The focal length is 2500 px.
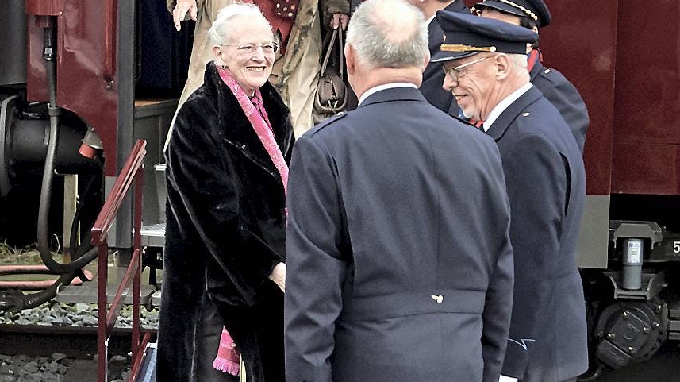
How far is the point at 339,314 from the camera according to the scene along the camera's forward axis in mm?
5810

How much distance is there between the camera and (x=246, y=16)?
7349 mm

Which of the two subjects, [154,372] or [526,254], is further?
[154,372]

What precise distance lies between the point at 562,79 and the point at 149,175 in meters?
3.65

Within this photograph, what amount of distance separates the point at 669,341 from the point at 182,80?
112 inches

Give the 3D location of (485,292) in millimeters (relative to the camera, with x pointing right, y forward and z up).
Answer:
(354, 6091, -247)

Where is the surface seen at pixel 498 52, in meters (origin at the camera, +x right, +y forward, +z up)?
(0.44, 6.86, 0.38)

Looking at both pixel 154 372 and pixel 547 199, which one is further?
pixel 154 372

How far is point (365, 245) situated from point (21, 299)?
708 cm

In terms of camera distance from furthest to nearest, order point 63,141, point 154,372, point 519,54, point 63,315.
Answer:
point 63,315
point 63,141
point 154,372
point 519,54

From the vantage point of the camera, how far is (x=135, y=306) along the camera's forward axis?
989 centimetres

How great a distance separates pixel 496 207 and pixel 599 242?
4.72m

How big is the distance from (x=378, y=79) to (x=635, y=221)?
5.43m

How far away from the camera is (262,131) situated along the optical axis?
7315mm

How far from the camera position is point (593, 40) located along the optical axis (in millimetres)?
10408

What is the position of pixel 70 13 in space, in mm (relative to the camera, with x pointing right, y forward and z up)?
(-1173, 10887, 773)

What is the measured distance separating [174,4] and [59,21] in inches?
20.1

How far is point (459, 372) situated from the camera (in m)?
5.91

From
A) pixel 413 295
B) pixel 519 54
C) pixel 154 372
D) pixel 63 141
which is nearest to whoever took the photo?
pixel 413 295

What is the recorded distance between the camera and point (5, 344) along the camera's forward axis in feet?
44.6

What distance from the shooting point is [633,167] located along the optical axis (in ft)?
35.4

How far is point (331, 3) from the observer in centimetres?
1133

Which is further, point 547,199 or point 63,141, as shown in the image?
point 63,141
